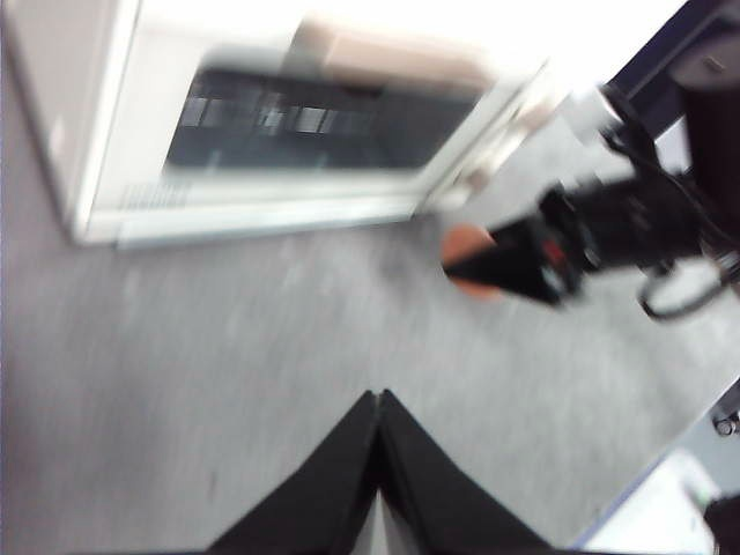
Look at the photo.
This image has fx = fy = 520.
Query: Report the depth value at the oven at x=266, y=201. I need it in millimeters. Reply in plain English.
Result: From where the picture was taken, the oven at x=266, y=201 is about 386 millimeters away.
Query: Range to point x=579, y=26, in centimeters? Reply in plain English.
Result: Relative to the camera, point x=579, y=26 sits at a depth of 38.1 centimeters.
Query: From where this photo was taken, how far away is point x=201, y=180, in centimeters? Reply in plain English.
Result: Point x=201, y=180 appears at a camera distance of 33.0 centimeters.
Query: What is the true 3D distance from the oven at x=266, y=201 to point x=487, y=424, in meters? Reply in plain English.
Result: Measured in 3D, the distance from the oven at x=266, y=201 to point x=487, y=424 is 0.252 meters.
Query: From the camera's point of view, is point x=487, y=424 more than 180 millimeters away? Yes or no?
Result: yes
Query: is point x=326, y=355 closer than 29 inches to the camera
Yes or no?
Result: yes
